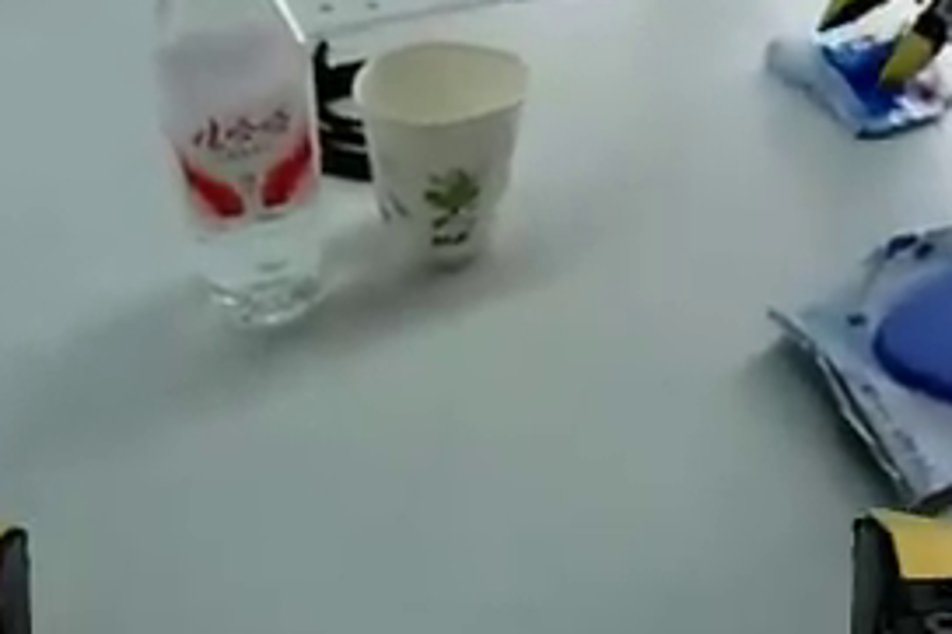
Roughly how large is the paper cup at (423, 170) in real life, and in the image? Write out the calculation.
Real size ≈ 8.9 cm
Endpoints: (409, 244), (450, 42)
Apparent size = √((450 − 409)² + (244 − 42)²) = 206 px
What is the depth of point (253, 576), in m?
0.22
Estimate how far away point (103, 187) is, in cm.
37.3
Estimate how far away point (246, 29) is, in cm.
22.2
